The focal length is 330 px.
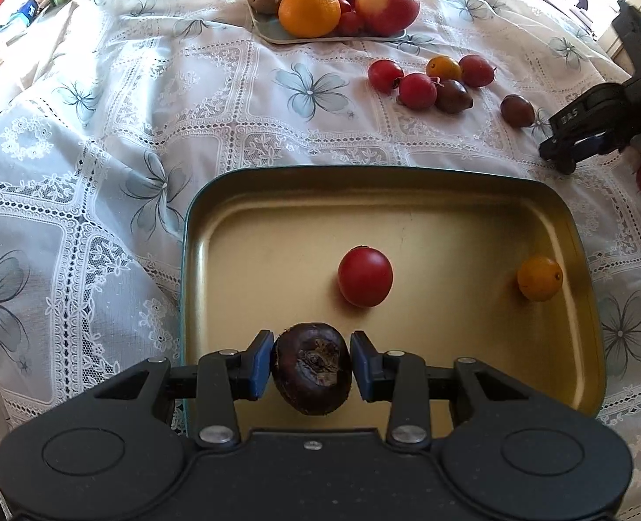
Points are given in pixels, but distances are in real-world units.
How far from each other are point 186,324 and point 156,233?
8.2cm

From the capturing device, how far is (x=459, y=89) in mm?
267

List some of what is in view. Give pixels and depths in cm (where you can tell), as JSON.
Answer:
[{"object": "pale plate", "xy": [267, 31], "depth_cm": 30.6}, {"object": "white lace tablecloth", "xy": [92, 151]}, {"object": "dark brown water chestnut", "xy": [311, 368]}, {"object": "apple", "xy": [388, 7], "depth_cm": 28.4}, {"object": "red tomato", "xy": [364, 276], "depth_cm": 19.1}, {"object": "gold tray", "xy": [241, 221], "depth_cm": 22.0}]

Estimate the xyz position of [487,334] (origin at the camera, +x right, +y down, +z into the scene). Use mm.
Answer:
(125, 55, 217)

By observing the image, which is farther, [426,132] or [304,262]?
[426,132]

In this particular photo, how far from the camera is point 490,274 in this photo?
0.23 m

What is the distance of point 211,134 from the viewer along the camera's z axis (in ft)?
0.75

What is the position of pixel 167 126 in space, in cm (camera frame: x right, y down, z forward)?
(-12.9, -11.3, 23.9)

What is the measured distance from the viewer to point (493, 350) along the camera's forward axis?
21.3 centimetres

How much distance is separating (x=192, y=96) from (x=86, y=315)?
202mm

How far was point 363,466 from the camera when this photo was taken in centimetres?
5.2

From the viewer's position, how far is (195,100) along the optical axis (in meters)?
0.24

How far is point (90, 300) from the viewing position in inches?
5.78

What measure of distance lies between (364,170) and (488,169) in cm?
13.5

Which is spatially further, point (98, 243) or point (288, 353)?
point (98, 243)

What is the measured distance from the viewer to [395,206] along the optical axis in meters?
0.24

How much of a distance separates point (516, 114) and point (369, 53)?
0.575 ft

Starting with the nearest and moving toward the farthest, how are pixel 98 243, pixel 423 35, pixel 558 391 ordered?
pixel 98 243 → pixel 558 391 → pixel 423 35
